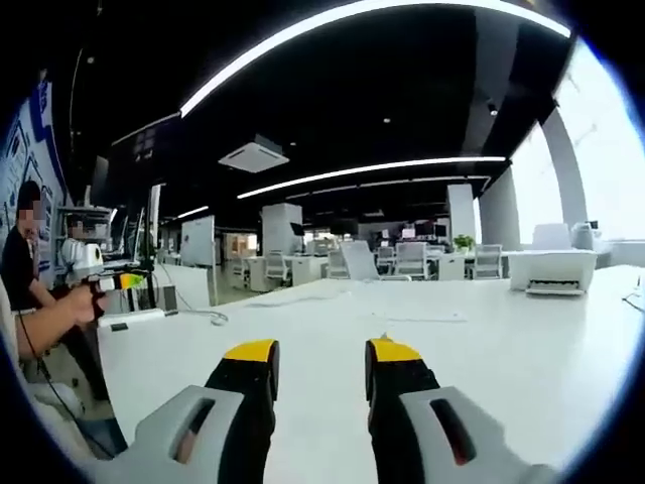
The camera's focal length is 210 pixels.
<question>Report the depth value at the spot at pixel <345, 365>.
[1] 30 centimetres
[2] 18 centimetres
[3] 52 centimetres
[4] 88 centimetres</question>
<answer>1</answer>
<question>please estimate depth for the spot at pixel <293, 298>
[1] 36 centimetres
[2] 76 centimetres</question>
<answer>2</answer>
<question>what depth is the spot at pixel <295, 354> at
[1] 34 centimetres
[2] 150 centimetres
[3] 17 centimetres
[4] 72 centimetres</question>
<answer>1</answer>
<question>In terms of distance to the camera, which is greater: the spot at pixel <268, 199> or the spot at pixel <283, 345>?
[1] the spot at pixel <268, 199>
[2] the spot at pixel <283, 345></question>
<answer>1</answer>
